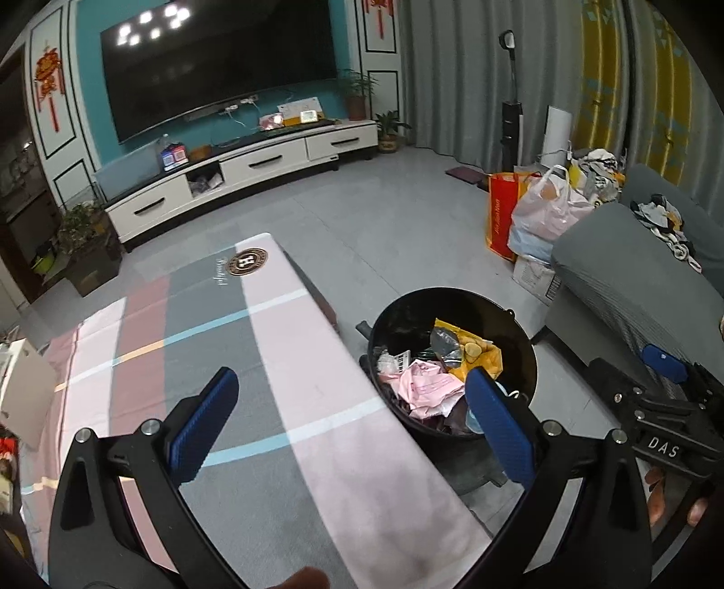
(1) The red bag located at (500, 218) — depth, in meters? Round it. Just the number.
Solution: 1.00
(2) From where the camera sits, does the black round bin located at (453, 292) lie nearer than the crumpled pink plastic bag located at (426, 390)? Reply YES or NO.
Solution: NO
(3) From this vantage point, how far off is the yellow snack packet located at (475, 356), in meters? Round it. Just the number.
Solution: 0.33
